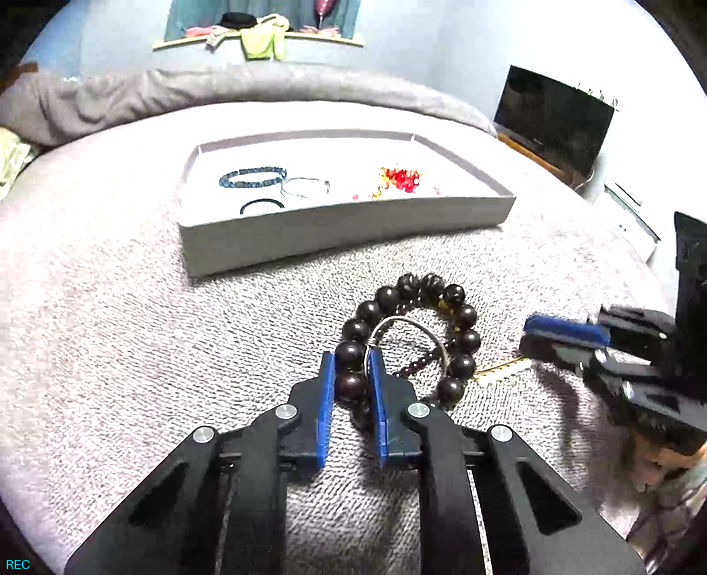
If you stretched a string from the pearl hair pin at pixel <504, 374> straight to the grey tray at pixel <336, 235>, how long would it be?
About 12.8 centimetres
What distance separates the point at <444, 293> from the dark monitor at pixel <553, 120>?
About 155.2 centimetres
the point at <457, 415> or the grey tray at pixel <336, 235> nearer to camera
The point at <457, 415>
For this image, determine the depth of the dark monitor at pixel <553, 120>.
About 92.2 centimetres
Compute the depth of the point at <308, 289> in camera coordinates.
About 15.6 centimetres
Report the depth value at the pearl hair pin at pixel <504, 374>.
About 12.6 centimetres
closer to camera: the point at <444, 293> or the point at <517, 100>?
The point at <444, 293>
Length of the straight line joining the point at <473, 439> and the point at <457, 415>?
About 4.7 centimetres
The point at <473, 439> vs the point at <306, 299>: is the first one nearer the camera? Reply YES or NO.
YES
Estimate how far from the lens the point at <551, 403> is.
About 11.5 centimetres
